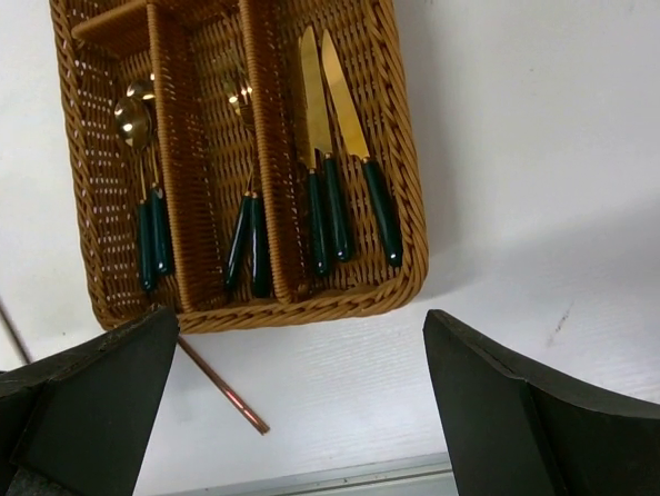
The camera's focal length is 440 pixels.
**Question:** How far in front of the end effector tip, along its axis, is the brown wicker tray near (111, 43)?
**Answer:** That'd be 32.6 centimeters.

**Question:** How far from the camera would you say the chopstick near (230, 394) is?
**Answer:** Approximately 40.1 centimeters.

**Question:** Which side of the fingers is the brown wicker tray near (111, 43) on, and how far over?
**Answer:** 18.3 centimeters left.

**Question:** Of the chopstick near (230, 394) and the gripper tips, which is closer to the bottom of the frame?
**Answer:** The chopstick near (230, 394) is closer to the bottom edge than the gripper tips.

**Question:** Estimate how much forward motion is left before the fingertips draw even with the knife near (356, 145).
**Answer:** It's 20.5 centimeters.

